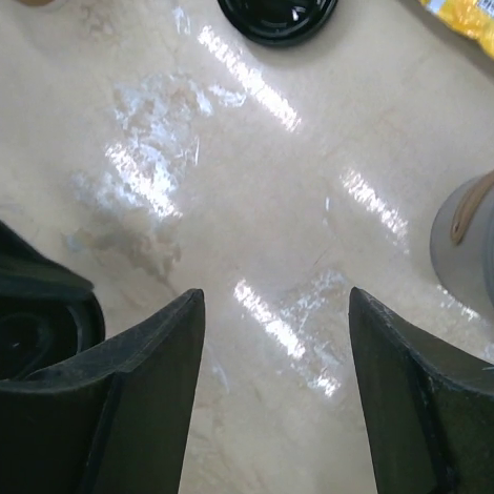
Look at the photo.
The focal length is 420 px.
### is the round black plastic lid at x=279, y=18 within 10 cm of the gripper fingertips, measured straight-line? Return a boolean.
False

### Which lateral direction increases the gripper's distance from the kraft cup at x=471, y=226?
Left.

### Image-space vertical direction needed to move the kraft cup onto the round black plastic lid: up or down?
Up.

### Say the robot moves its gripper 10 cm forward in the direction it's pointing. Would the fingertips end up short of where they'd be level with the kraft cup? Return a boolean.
False

